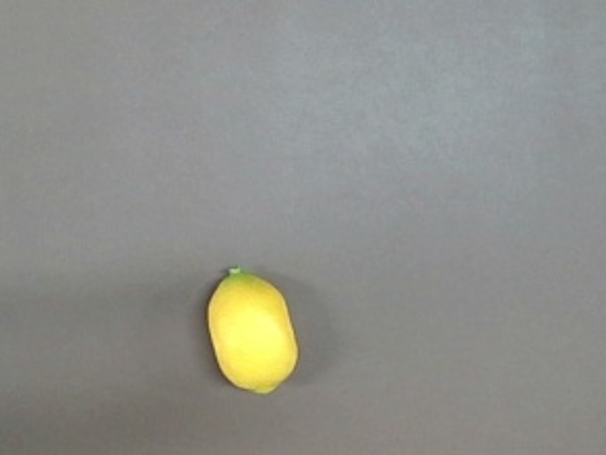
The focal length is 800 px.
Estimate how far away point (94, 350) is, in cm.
60.8
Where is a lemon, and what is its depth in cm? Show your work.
Location: (251, 327)
Edges: (236, 270), (266, 392)
Apparent size = √((266 − 236)² + (392 − 270)²) = 126 px
Physical size ≈ 8.9 cm
Depth = focal length × physical size ÷ apparent size = 800 × 8.9 ÷ 126 = 56.5 cm
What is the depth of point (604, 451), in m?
0.63
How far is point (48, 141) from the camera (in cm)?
58.3
